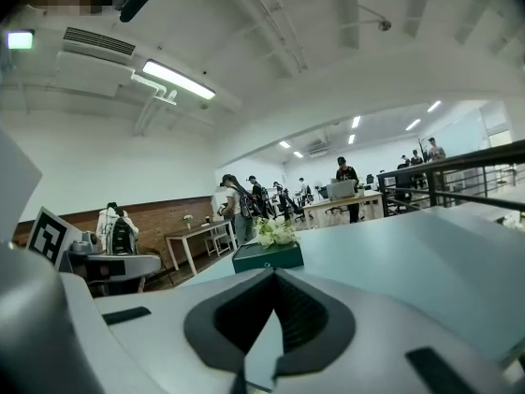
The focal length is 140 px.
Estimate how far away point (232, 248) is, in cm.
328.3
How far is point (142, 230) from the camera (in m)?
2.014
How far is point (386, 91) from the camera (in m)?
1.673
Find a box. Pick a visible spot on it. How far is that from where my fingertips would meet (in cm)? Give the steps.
Where the fingertips would meet: pixel (263, 268), depth ≈ 10.7 cm
Box: pixel (252, 256), depth ≈ 45.1 cm
Ahead = object depth - fingertip depth = 45.1 - 10.7 = 34.4 cm
Right of the fingertips ≈ -6.1 cm
Down from the fingertips ≈ 13.0 cm
Distance = √(ahead² + right² + down²) = √(34.4² + (-6.1)² + 13.0²) = 37.3 cm
